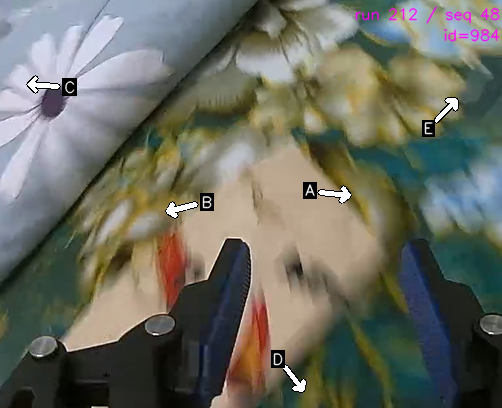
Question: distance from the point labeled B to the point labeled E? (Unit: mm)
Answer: 214 millimeters.

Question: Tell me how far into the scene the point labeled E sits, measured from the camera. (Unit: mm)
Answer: 231 millimeters.

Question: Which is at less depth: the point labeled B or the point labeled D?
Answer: The point labeled D.

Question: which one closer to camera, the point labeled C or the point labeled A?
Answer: The point labeled A.

